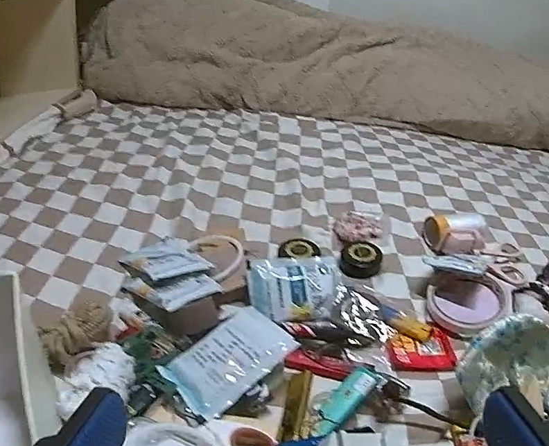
Prompt: Would you say the checkered bed located at (181, 181) or the beige duvet located at (374, 78) is farther from the camera? Reply in plain English.
Response: That would be the beige duvet.

Prompt: which is deeper the point at (234, 89) or the point at (293, 321)
Reply in plain English.
Response: It would be the point at (234, 89).

Prompt: Estimate depth: the point at (122, 87). [inches] Reply in plain English.
Response: I'd say 33.6 inches.

Prompt: What's the z-distance of the point at (508, 23) from the camera in inches? Reply in plain English.
Response: I'd say 39.7 inches.

Prompt: how far is it the checkered bed located at (181, 181) to the point at (508, 23)
[inches] Reply in plain English.
Response: Approximately 41.1 inches.

Prompt: Checking: how far is the point at (351, 394) from my camera right now in inches? Reply in plain English.
Response: 12.0 inches, roughly.

Prompt: i need the depth for the point at (324, 425)
[inches] Reply in plain English.
Response: The point at (324, 425) sits about 11.6 inches away.

